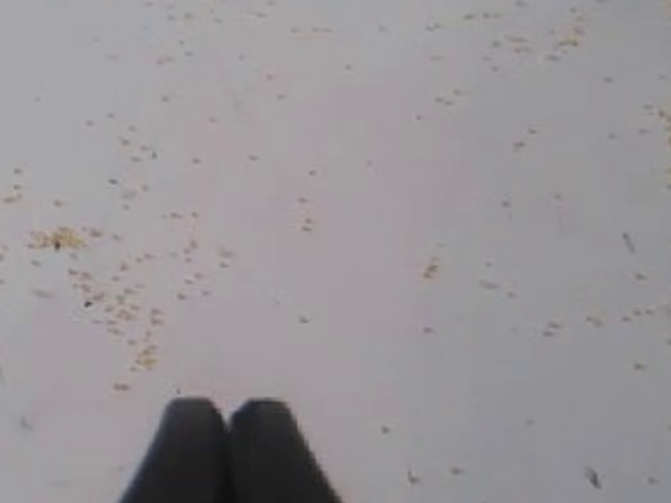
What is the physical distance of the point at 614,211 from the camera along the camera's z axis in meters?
0.328

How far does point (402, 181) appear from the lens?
0.329 metres

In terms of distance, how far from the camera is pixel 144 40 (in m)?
0.366

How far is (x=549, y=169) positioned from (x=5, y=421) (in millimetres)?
170

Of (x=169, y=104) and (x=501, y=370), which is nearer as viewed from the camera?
(x=501, y=370)

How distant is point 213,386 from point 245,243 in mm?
48

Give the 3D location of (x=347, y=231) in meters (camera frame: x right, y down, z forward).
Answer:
(0.003, -0.005, 0.313)

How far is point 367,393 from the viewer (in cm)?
27.6

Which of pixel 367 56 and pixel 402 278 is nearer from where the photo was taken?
pixel 402 278

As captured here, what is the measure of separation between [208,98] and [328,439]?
0.128 metres

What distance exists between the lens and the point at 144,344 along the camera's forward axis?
279 mm

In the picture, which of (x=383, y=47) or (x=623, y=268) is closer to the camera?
(x=623, y=268)

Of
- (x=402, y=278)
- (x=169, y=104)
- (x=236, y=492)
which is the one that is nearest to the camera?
(x=236, y=492)

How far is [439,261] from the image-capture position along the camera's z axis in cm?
30.8

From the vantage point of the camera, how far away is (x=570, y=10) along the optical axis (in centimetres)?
39.5

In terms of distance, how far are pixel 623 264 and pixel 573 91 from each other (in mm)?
73

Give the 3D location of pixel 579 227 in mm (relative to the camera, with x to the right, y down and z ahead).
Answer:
(66, -7, 322)

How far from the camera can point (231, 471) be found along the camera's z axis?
9.9cm

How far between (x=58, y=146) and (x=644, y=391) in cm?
17.2

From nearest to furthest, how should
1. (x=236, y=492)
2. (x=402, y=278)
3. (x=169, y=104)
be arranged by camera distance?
(x=236, y=492) → (x=402, y=278) → (x=169, y=104)

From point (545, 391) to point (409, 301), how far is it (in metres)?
0.040

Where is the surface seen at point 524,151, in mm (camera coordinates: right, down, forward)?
(55, -30, 342)

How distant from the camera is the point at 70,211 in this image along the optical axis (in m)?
0.309
